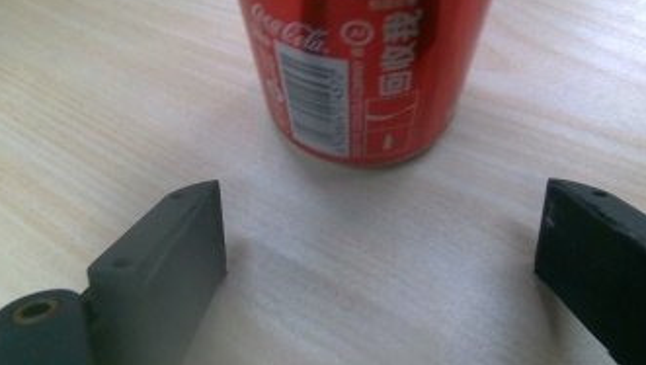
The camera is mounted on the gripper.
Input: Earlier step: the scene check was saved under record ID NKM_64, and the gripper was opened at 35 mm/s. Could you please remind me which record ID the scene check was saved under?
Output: The scene check was saved under record ID NKM_64.
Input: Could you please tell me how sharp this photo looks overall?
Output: The photo looks somewhat soft and grainy, though the larger printing can still be made out.
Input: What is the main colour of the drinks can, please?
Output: Mainly red
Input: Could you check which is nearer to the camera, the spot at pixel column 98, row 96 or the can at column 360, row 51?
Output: can at column 360, row 51
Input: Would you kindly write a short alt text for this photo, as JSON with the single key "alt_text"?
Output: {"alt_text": "A red Coca-Cola can standing on a pale wood-grain surface, with two dark gripper fingers in the foreground."}
